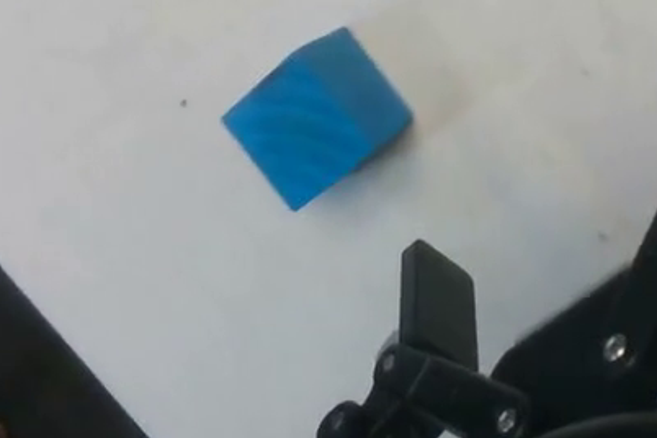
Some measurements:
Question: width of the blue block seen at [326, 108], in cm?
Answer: 6.6 centimeters

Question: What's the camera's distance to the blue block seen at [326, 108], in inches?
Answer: 15.3 inches

